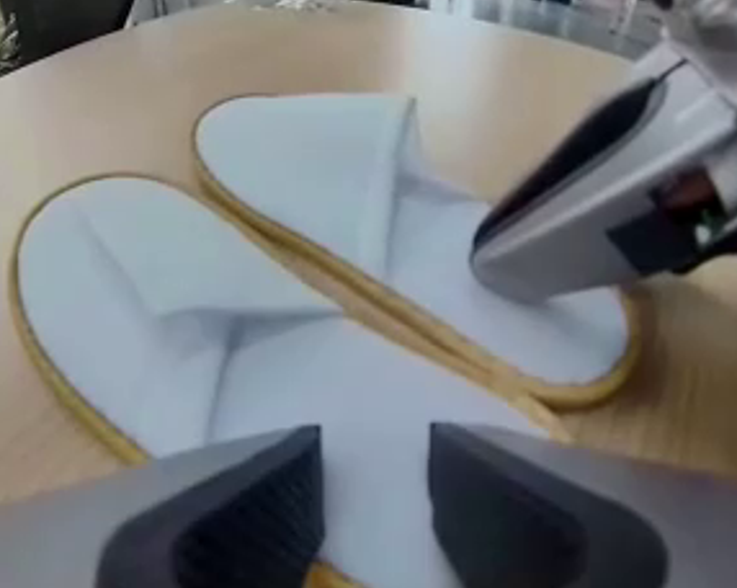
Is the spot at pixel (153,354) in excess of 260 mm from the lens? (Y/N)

N.

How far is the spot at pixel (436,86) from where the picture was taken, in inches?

Around 11.6 in.

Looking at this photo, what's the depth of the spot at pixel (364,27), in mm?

Around 428 mm.

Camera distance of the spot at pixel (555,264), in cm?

Around 11.9 cm.

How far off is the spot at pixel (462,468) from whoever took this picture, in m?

Around 0.092 m.

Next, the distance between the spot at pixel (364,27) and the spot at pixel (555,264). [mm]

Around 461 mm.

